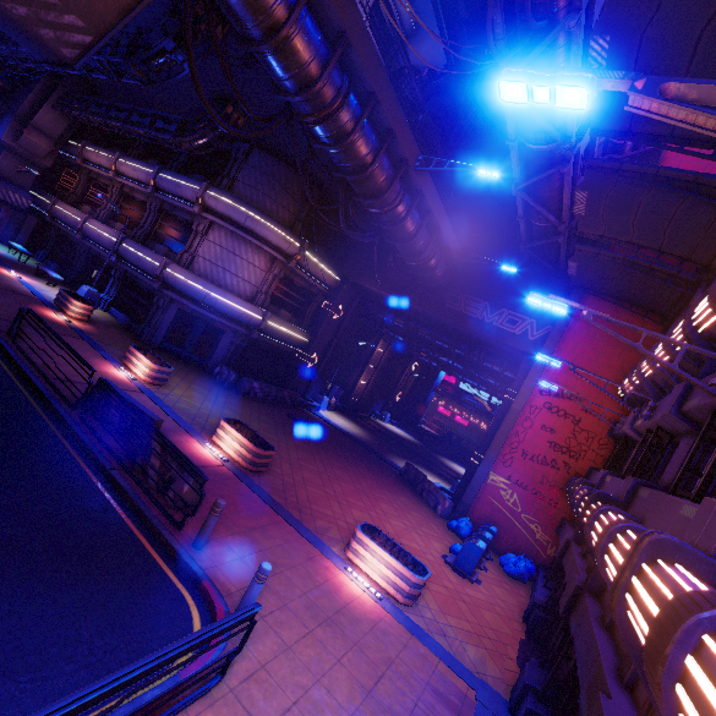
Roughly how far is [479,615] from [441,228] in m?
15.7

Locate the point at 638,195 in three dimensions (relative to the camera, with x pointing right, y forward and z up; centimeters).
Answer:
(787, 1094, 457)

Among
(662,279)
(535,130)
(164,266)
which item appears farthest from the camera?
(164,266)

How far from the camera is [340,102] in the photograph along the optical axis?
1138cm

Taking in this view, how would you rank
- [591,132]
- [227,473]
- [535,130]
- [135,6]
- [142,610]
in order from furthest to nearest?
[535,130], [227,473], [591,132], [135,6], [142,610]

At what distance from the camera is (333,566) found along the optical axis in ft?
32.6

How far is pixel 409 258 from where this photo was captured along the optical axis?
1943 cm

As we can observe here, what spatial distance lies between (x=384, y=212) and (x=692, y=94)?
46.2ft

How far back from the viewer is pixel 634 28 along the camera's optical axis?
709 cm

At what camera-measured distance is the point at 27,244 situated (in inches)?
1206

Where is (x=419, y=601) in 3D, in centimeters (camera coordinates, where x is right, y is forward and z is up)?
(163, 1039, -645)

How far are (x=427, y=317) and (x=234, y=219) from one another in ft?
43.1

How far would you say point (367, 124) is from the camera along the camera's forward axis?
12719 mm

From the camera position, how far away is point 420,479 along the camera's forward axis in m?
21.4

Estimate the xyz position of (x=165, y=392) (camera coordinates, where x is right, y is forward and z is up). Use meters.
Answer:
(-7.78, 15.93, -1.39)

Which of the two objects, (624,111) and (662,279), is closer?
(624,111)

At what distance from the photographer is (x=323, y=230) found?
83.3 ft

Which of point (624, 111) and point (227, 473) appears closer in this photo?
point (624, 111)

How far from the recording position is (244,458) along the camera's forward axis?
41.9 ft

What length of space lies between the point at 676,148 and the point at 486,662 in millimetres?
12557

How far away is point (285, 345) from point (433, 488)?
12.9 meters

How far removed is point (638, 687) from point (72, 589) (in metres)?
7.80

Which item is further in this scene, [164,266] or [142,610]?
[164,266]
